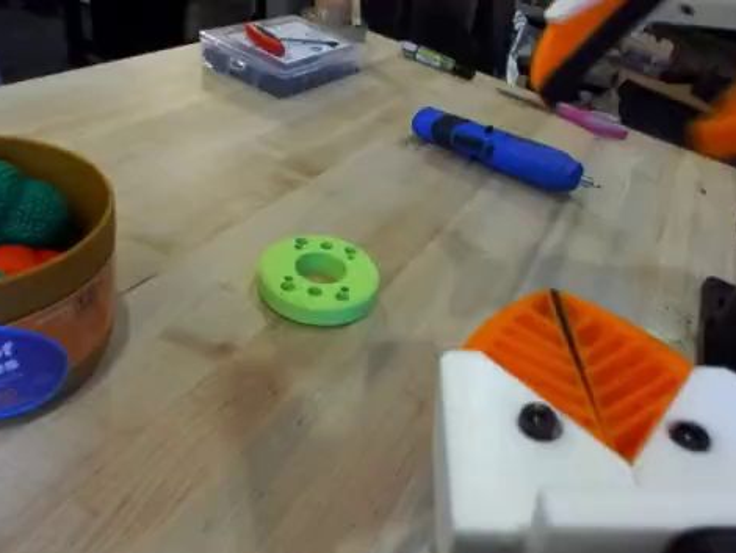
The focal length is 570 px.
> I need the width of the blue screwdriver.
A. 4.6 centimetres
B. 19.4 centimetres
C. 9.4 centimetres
A.
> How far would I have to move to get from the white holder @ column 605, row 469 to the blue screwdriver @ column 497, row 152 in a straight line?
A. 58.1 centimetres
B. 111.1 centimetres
A.
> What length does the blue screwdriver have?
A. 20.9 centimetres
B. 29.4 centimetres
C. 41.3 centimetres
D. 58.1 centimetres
A.
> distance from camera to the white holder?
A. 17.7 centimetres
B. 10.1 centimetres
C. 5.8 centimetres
B.
